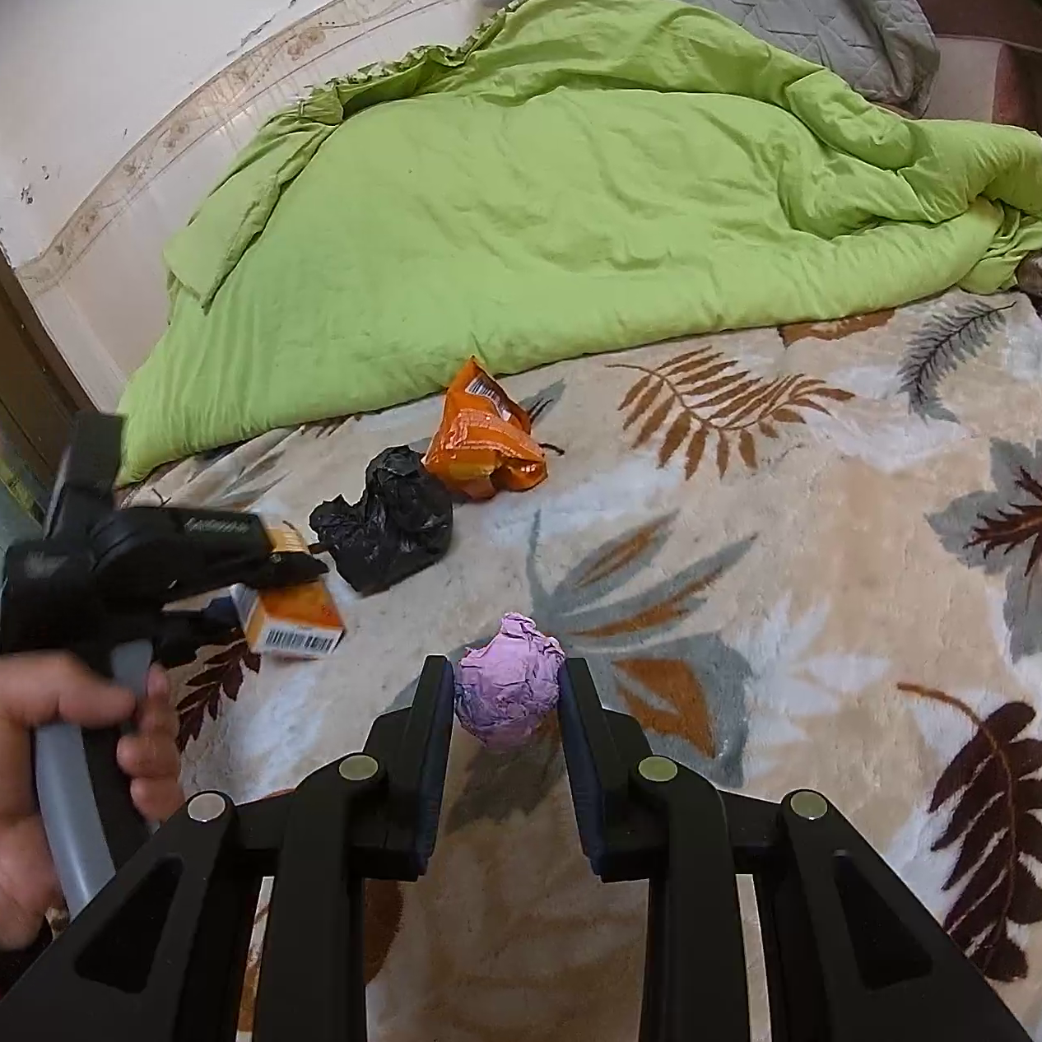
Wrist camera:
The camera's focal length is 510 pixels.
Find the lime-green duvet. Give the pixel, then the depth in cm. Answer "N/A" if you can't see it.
(551, 202), 39.7 centimetres
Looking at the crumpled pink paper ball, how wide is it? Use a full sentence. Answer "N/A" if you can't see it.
Width-wise, the crumpled pink paper ball comes in at 3.3 centimetres.
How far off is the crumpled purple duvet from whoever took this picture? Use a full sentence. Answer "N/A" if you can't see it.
N/A
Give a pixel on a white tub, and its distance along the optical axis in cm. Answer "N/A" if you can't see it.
N/A
